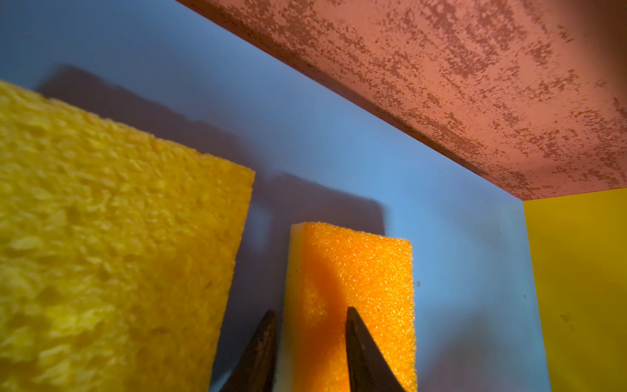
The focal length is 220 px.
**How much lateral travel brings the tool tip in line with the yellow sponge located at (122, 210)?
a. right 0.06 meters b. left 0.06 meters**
b. left 0.06 meters

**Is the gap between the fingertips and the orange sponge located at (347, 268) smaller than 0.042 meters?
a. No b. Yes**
b. Yes

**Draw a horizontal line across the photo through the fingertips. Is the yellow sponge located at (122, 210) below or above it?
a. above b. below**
a. above

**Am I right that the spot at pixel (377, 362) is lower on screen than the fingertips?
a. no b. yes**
b. yes

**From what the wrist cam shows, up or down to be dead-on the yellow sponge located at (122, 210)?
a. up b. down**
a. up

